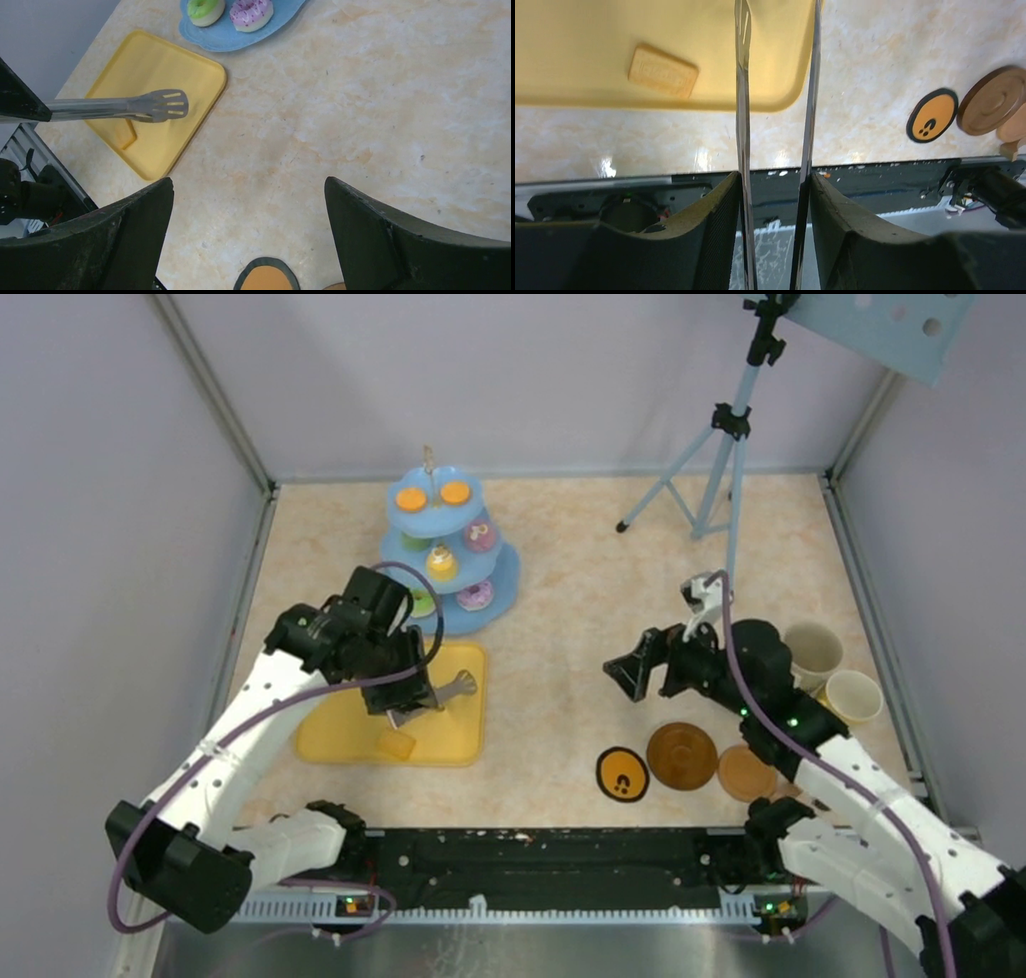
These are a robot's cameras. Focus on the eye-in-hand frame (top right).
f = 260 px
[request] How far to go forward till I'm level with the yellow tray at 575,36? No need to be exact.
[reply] 0.12m
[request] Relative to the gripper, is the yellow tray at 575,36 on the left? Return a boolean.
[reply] true
